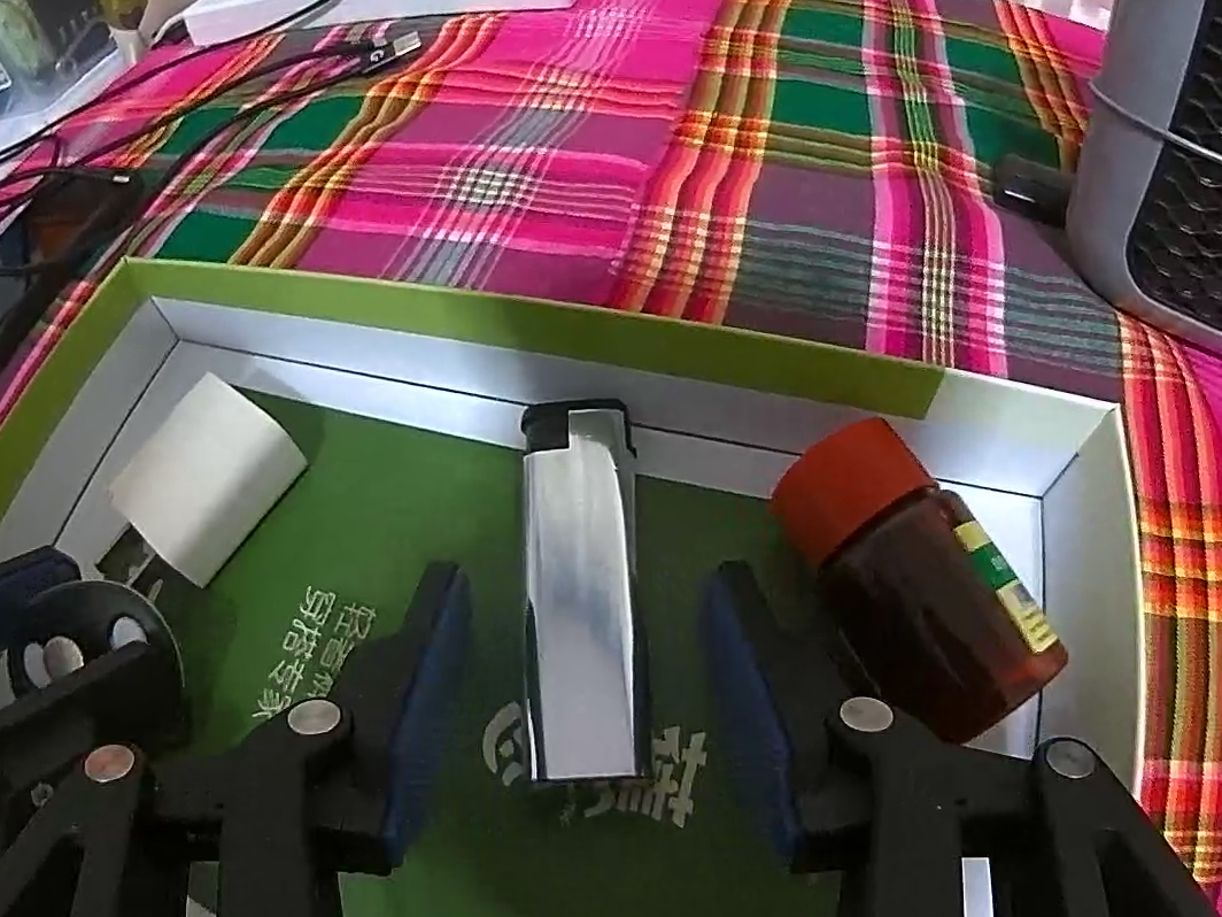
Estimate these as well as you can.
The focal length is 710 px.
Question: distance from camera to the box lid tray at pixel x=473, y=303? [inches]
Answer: 5.4 inches.

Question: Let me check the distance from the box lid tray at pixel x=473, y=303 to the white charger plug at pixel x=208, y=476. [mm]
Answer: It's about 68 millimetres.

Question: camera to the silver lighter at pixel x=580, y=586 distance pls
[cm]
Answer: It's 12.4 centimetres away.

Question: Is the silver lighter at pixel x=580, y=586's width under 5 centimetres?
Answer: yes

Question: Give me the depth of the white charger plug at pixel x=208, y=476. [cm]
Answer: Depth: 13.4 centimetres.

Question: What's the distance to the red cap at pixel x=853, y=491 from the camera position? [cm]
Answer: The camera is 11.0 centimetres from the red cap at pixel x=853, y=491.

